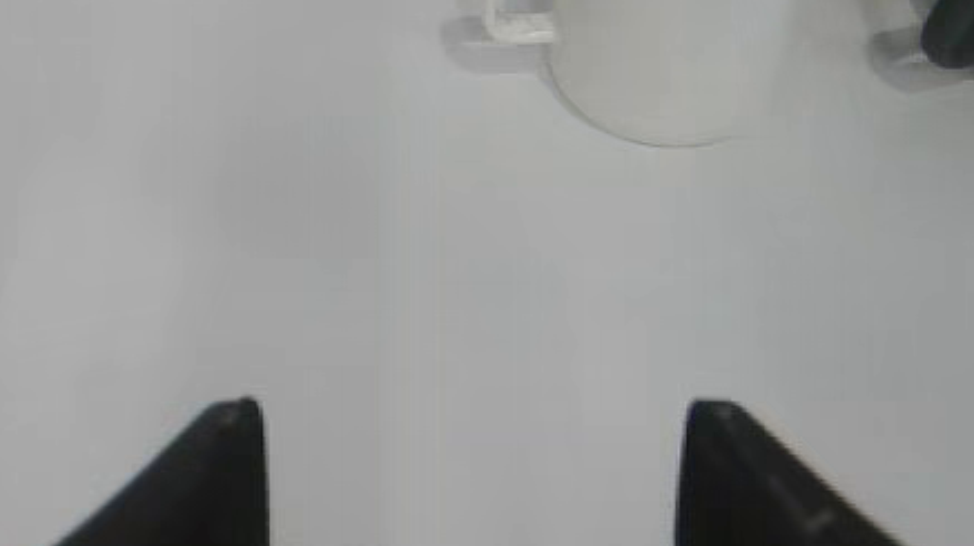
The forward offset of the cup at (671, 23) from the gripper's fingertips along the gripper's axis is 10.5 inches.
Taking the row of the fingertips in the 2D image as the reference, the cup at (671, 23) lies above it.
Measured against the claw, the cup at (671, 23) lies right.
